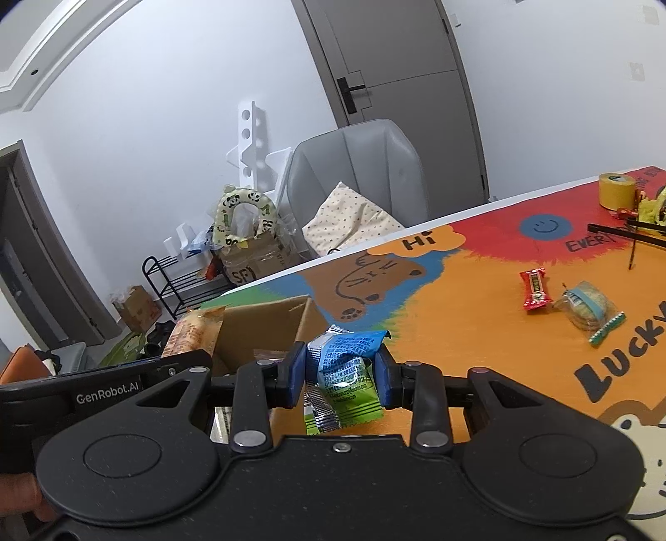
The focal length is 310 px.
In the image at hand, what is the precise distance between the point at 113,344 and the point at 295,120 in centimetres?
233.3

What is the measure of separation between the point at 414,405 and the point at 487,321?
27.9cm

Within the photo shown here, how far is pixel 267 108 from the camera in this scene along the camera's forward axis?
1.619 metres

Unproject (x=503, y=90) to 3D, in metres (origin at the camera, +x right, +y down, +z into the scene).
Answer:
(0.804, -0.917, 1.194)

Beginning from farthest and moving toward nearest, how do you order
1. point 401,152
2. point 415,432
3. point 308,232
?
point 308,232
point 401,152
point 415,432

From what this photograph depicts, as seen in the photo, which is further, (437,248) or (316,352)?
(437,248)

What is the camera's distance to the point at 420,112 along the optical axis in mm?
1660

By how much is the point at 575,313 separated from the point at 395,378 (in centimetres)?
26.8

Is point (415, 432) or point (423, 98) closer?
point (415, 432)

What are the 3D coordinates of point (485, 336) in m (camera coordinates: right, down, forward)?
(0.151, 0.064, 0.298)

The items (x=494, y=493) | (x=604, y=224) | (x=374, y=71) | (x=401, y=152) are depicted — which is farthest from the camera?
(x=374, y=71)

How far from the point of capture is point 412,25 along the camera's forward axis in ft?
4.487

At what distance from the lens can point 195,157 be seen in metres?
1.730

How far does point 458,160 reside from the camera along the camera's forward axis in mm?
1809

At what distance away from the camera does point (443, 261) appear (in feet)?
1.424

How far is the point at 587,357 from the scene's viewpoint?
0.727 feet

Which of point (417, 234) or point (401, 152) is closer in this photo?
point (417, 234)

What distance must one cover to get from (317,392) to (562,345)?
260mm

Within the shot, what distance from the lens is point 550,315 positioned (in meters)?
0.282

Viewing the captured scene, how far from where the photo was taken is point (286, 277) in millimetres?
552

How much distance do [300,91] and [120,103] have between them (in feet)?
4.153

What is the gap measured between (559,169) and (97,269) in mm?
3211

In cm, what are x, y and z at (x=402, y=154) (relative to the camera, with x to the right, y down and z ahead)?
(19.4, -38.5, 92.7)
